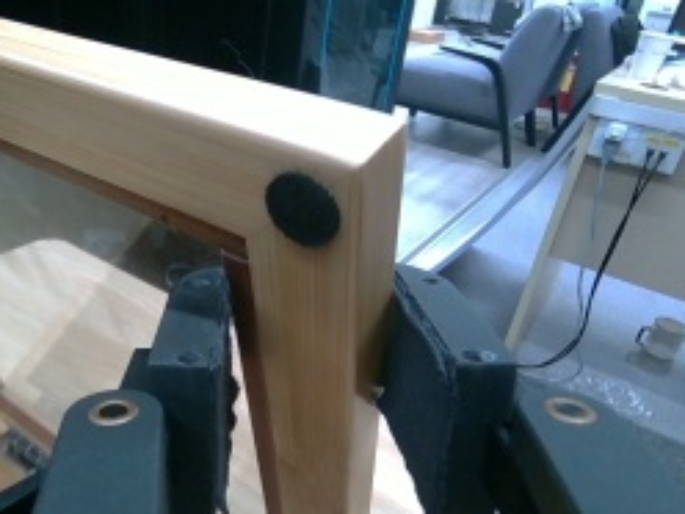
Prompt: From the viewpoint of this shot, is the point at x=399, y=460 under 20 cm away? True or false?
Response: False

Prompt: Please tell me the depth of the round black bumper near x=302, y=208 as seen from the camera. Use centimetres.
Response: That's 7.5 cm.

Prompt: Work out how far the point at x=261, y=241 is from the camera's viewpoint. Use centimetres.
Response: Around 8.3 cm.

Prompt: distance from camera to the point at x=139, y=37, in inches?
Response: It's 52.6 in away.

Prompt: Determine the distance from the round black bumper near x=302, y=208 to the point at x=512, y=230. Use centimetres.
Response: ~245.7 cm

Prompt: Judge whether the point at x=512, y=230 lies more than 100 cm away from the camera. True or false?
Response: True

